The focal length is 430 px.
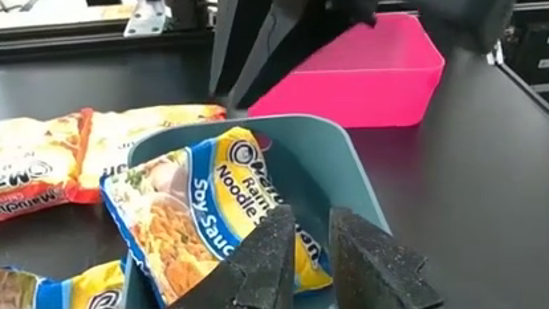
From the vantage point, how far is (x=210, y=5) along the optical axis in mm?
575

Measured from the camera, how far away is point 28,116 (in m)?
0.453

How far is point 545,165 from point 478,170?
0.202ft

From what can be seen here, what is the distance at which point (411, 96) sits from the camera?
0.390 metres

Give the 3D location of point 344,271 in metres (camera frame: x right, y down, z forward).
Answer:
(0.014, 0.024, 0.089)

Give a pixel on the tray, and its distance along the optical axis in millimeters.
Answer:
(342,165), 284 millimeters

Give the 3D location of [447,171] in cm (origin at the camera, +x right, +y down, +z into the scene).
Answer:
(14.8, 1.5, 36.9)

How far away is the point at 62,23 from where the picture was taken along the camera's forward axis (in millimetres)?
608

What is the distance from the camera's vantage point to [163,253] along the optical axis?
0.232 meters

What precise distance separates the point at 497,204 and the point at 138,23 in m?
0.488

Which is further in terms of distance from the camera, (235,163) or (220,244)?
(235,163)

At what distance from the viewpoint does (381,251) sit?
0.079 metres

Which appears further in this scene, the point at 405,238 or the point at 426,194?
the point at 426,194

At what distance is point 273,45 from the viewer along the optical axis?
194 millimetres

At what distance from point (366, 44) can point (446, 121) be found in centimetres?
12.3

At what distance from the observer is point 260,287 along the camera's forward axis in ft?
0.213

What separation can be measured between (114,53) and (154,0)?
0.133m
